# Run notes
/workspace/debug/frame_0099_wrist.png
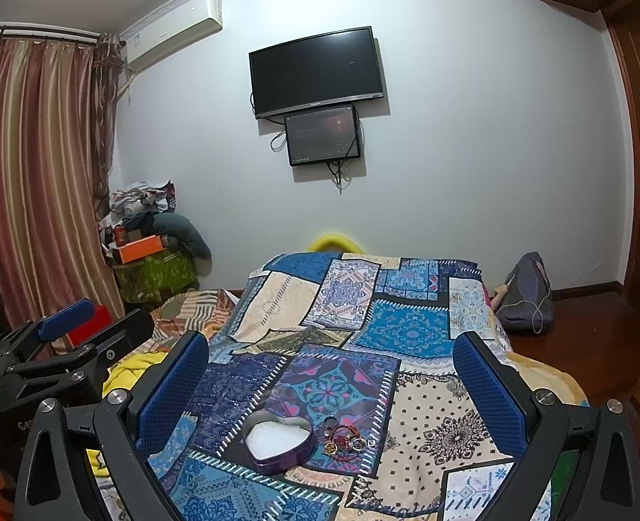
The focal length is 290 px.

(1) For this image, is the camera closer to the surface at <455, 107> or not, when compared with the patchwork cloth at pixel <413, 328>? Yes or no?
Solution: No
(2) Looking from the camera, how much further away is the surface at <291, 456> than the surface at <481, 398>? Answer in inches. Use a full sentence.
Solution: The camera's distance to the surface at <291, 456> is greater than its distance to the surface at <481, 398> by 8.7 in.
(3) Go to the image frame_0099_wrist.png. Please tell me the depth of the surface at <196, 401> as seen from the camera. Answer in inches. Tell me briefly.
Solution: The scene depth at the surface at <196, 401> is 18.6 in.
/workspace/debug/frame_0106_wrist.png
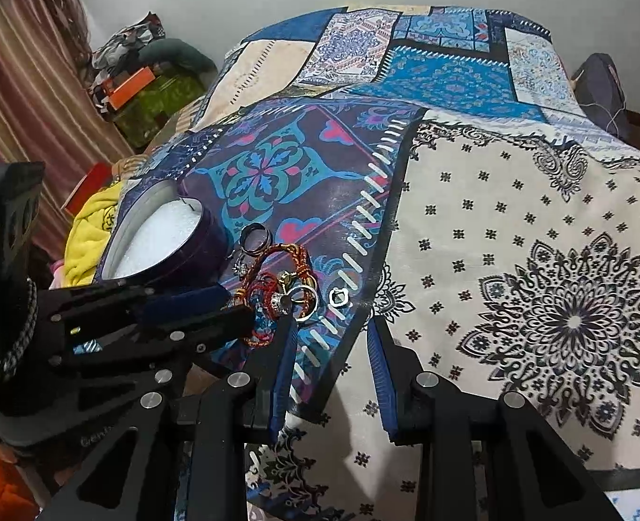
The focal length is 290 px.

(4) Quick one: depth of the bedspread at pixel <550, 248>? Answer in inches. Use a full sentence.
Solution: In this image, the depth of the bedspread at pixel <550, 248> is roughly 4.8 in.
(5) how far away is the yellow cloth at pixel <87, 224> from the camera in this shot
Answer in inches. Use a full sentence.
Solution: Seen from the camera, the yellow cloth at pixel <87, 224> lies at a depth of 18.0 in.
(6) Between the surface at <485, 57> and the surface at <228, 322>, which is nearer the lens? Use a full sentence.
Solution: The surface at <228, 322> and the surface at <485, 57> differ in depth, and the closer of them is the surface at <228, 322>.
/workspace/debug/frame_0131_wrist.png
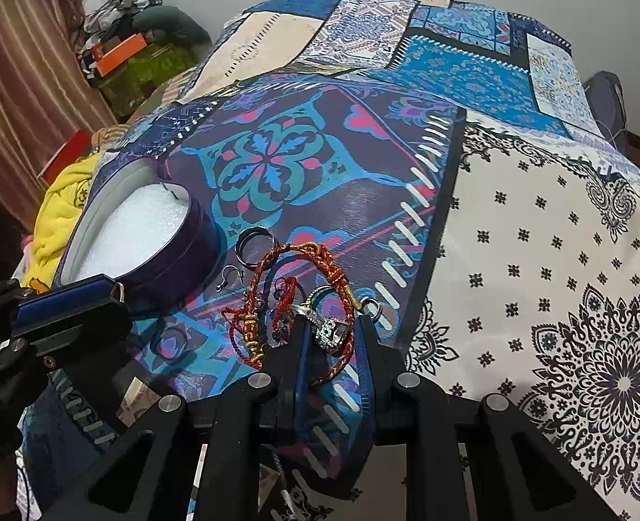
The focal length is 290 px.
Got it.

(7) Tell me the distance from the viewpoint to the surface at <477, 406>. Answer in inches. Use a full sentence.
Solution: From the viewpoint of this photo, the surface at <477, 406> is 2.6 in away.
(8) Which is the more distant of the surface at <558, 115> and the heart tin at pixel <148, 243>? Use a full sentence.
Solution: Of the two, the surface at <558, 115> and the heart tin at pixel <148, 243>, the farther is the surface at <558, 115>.
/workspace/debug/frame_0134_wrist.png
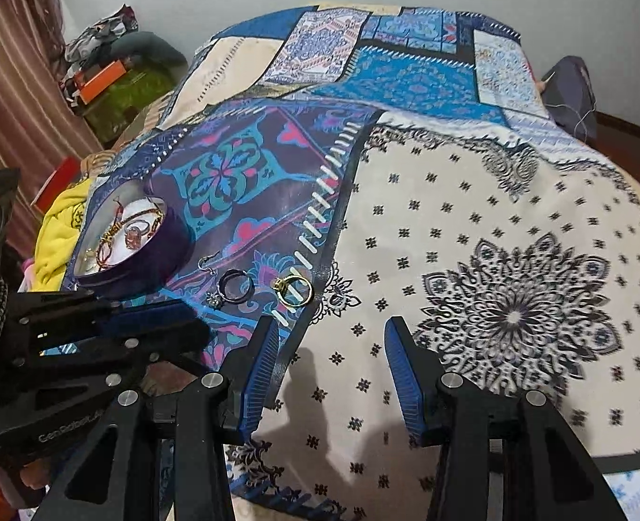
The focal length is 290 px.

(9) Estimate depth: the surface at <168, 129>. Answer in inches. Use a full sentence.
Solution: Measured from the camera, the surface at <168, 129> is 11.8 in away.
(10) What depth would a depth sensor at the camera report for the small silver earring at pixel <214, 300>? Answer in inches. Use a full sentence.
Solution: The camera is separated from the small silver earring at pixel <214, 300> by 6.9 in.
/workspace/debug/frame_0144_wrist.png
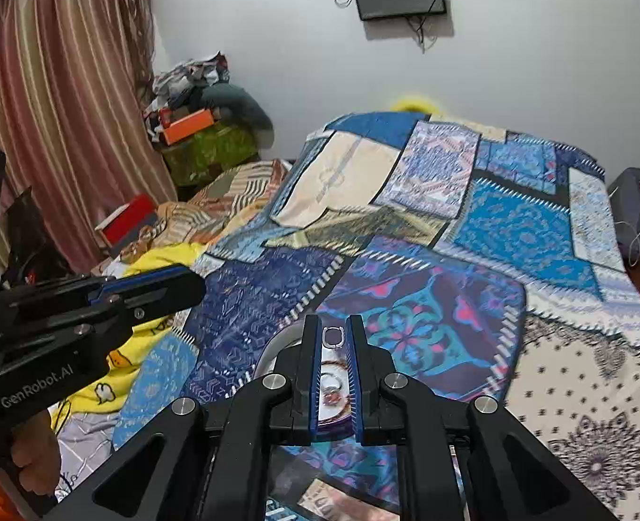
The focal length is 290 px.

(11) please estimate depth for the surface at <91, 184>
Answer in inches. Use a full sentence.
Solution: The image puts the surface at <91, 184> at a depth of 53.0 in.
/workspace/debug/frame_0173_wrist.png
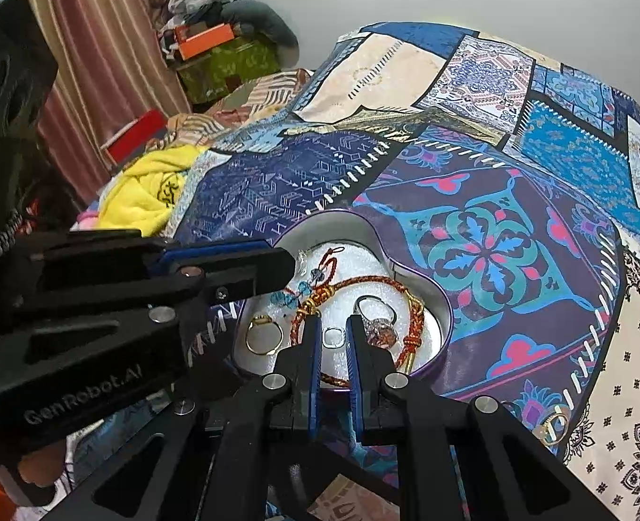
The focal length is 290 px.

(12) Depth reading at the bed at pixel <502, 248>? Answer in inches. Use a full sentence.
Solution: The bed at pixel <502, 248> lies at roughly 5.9 in from the camera.
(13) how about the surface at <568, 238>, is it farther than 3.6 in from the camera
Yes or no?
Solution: Yes
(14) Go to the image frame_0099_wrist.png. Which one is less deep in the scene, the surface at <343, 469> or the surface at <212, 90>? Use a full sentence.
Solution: Between the surface at <212, 90> and the surface at <343, 469>, the nearer to the camera turns out to be the surface at <343, 469>.
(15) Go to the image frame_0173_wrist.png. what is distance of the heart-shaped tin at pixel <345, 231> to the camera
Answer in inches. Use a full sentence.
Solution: The heart-shaped tin at pixel <345, 231> lies at roughly 6.4 in from the camera.
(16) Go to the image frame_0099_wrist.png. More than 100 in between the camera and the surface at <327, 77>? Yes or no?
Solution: No
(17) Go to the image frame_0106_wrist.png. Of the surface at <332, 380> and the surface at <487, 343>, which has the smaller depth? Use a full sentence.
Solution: Between the surface at <332, 380> and the surface at <487, 343>, the one that comes first in depth is the surface at <487, 343>.
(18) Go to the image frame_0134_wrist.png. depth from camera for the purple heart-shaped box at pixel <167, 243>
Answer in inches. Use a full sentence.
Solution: In camera coordinates, the purple heart-shaped box at pixel <167, 243> has a depth of 7.0 in.
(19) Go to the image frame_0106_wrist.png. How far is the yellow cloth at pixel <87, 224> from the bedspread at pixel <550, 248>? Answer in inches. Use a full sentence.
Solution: As the crow flies, the yellow cloth at pixel <87, 224> to the bedspread at pixel <550, 248> is 27.3 in.
